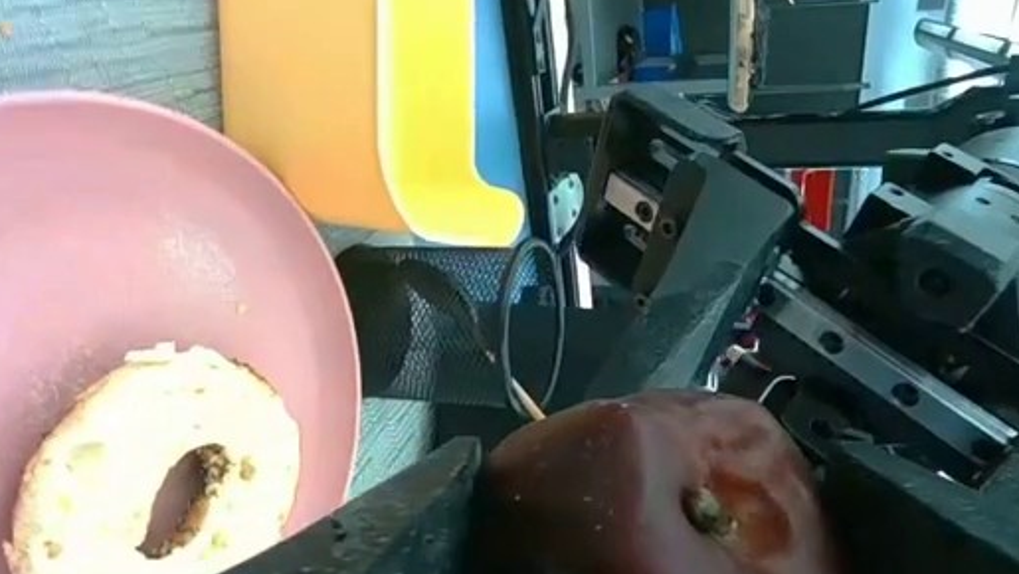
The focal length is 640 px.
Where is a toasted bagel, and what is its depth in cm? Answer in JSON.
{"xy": [149, 478], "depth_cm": 19.7}
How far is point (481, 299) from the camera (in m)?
0.286
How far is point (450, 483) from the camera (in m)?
0.085
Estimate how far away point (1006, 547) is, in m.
0.065
